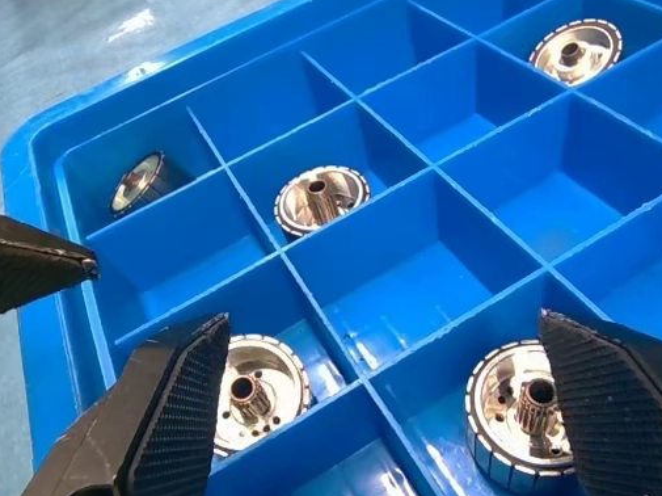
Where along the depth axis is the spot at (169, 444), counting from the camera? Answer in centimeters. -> Its depth is about 7.0cm.
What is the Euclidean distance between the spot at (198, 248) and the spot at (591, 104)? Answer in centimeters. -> I'd say 14.7cm.
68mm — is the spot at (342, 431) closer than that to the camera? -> no
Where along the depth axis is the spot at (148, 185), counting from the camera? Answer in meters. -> About 0.201m from the camera.
